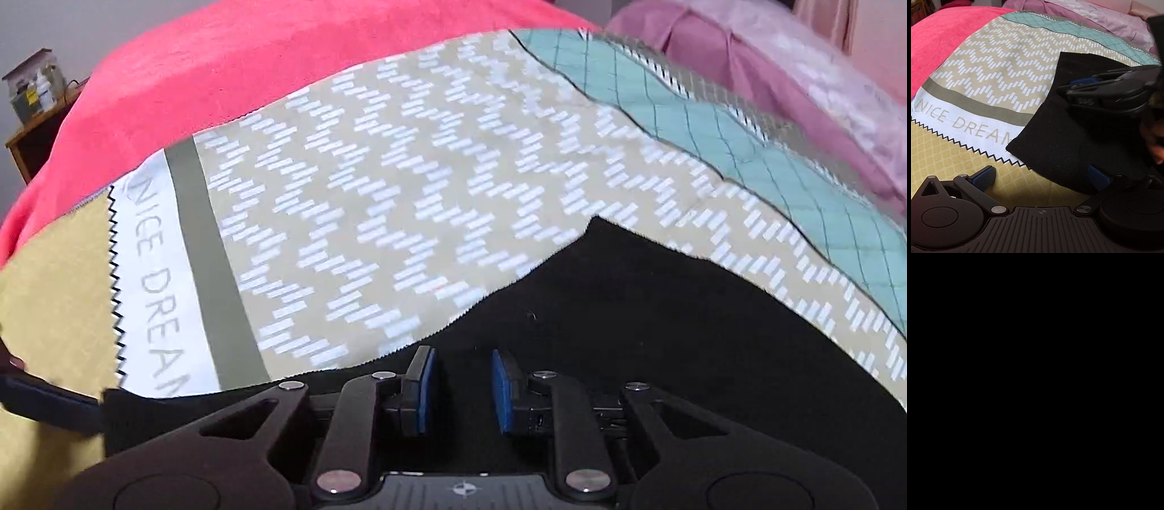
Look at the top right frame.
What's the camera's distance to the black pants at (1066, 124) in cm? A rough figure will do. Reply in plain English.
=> The camera's distance to the black pants at (1066, 124) comes out to 19 cm.
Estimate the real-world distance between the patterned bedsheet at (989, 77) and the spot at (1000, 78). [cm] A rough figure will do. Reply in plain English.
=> Between the patterned bedsheet at (989, 77) and the spot at (1000, 78), the distance is 2 cm.
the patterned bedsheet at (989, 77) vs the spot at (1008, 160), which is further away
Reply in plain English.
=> As for the patterned bedsheet at (989, 77) and the spot at (1008, 160), the farther away is the patterned bedsheet at (989, 77).
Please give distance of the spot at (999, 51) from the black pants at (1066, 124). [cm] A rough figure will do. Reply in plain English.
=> A straight line from the spot at (999, 51) to the black pants at (1066, 124) would be 20 cm long.
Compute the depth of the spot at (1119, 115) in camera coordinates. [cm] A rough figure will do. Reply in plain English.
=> In this image, the depth of the spot at (1119, 115) is roughly 13 cm.
